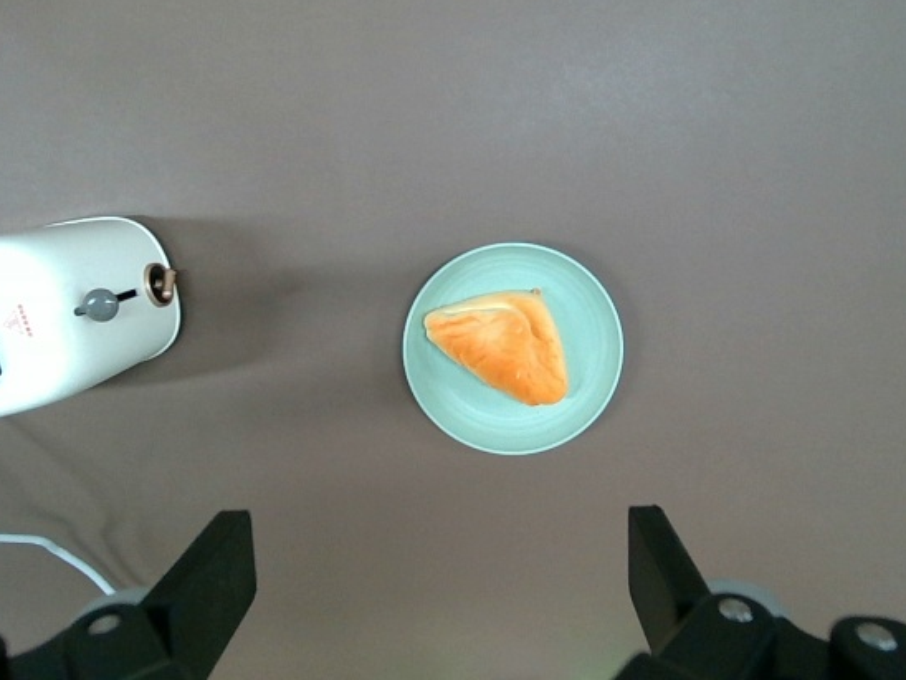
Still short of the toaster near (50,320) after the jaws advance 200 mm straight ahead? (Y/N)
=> Y
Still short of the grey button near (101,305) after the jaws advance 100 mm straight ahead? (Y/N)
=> Y
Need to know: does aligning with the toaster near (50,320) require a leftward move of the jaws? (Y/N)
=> Y
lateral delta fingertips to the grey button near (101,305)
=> Left by 0.268 m
